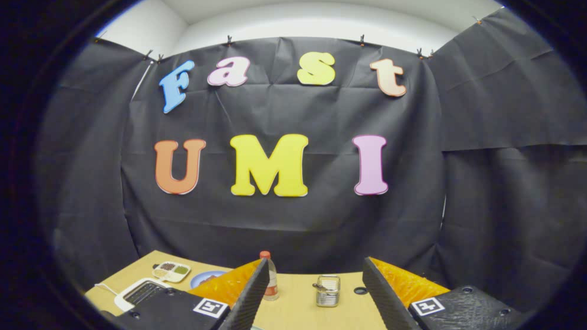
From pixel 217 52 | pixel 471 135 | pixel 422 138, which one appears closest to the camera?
pixel 471 135

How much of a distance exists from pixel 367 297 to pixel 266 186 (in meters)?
0.69

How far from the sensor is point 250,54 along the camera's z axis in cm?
91.8

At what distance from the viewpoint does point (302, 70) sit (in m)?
0.89

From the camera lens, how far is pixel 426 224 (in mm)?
756

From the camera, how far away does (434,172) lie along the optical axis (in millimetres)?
763

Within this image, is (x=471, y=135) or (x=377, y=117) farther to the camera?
(x=377, y=117)

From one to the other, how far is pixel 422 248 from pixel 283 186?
2.724 feet

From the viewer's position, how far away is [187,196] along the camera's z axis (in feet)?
2.85

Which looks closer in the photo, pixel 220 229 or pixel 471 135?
pixel 471 135

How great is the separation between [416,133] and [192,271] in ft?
4.32

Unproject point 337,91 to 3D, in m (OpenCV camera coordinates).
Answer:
(0.210, -0.430, 0.886)

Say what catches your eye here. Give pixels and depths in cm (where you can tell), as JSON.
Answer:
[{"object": "blue plate", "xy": [205, 276], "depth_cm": 58.6}, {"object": "wooden table", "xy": [300, 317], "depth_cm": 40.4}, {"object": "bottle", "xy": [272, 285]}, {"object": "divided dish", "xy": [171, 270], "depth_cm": 57.3}, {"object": "metal holder", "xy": [327, 291], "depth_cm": 48.0}, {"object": "toaster", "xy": [140, 292]}]

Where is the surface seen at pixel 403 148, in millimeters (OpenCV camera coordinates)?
(530, -101, 823)

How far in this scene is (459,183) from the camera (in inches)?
25.51

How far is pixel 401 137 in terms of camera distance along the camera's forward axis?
2.670ft

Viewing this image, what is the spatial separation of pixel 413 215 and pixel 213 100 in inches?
48.92

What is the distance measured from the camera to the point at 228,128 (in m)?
0.90
